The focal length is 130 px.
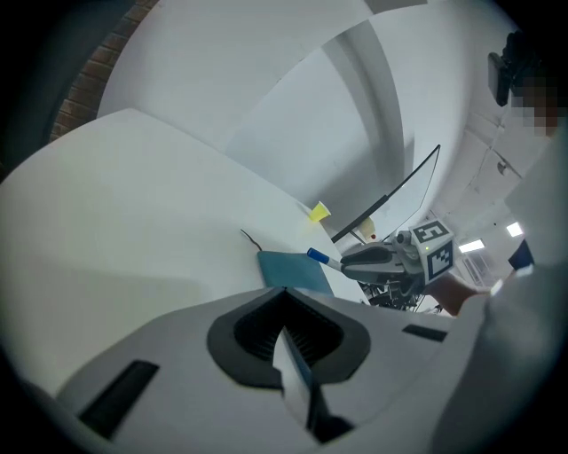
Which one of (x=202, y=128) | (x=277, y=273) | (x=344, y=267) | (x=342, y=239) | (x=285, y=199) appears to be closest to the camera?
(x=277, y=273)

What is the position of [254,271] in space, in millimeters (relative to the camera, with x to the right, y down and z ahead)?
(-39, 64, 167)

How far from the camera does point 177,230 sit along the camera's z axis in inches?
4.89

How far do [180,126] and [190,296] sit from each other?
39.6 cm

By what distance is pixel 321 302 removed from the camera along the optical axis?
7.6 cm

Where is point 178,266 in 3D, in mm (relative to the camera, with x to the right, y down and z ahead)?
(-98, 40, 103)

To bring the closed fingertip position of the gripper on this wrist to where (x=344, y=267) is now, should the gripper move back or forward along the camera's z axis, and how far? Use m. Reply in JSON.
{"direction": "forward", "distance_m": 0.105}

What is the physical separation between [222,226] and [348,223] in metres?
1.52

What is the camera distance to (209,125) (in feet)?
0.92

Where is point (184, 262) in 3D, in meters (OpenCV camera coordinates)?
(-0.097, 0.038, 0.110)

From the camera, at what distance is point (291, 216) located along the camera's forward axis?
411mm

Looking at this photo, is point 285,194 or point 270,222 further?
point 285,194

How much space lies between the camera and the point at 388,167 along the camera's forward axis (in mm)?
942

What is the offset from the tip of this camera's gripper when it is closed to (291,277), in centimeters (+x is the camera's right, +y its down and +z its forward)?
(0.4, 3.1, 8.8)

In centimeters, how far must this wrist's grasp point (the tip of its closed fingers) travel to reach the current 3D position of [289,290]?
1.3

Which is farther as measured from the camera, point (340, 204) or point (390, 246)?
point (340, 204)

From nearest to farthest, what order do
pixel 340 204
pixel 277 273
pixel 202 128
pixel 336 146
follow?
1. pixel 277 273
2. pixel 202 128
3. pixel 336 146
4. pixel 340 204

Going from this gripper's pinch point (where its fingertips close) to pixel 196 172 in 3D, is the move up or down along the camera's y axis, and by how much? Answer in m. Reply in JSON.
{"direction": "up", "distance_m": 0.148}

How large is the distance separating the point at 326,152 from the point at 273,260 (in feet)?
2.31

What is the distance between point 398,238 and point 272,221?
260 mm

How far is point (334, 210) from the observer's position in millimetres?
1147

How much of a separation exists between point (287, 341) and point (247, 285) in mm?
81

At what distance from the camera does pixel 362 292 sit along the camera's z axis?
1.408 ft

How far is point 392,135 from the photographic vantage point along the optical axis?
0.62 metres

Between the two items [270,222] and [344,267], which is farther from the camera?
[270,222]

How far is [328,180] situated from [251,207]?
28.67 inches

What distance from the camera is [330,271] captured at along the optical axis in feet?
1.14
